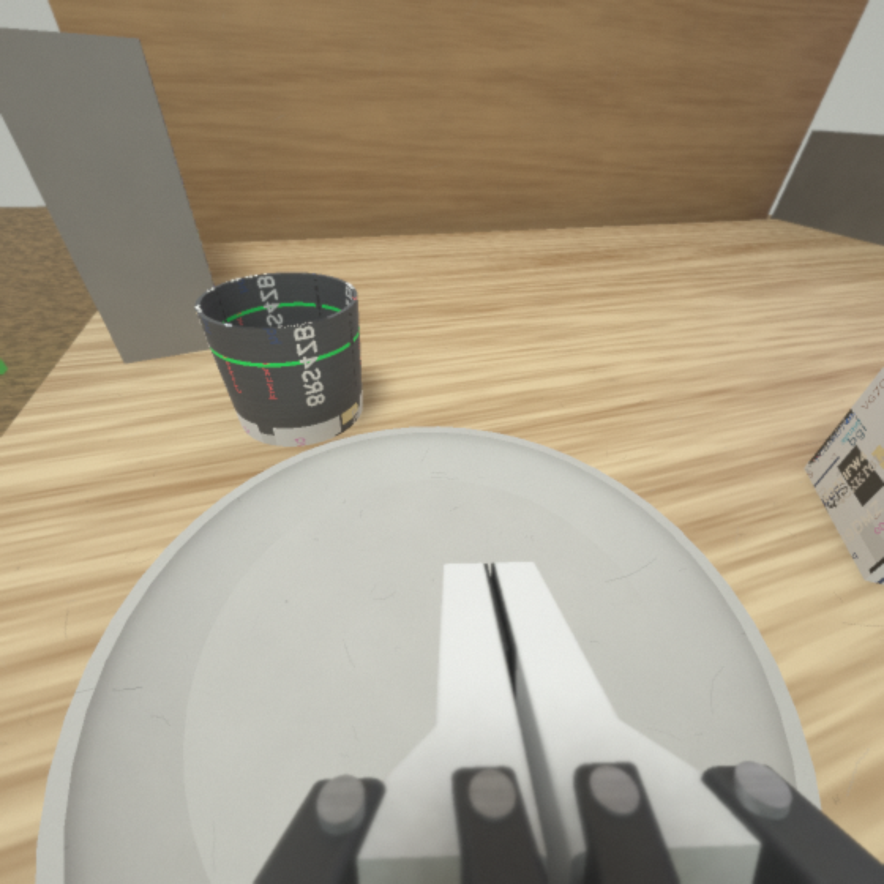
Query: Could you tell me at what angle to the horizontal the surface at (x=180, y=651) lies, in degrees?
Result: 25°
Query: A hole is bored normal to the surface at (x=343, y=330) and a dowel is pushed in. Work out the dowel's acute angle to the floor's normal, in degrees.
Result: 88°
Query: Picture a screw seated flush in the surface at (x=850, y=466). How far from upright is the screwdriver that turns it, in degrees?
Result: 90°
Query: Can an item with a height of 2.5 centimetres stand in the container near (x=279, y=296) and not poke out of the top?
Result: Yes
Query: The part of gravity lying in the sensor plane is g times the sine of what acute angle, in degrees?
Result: 51°
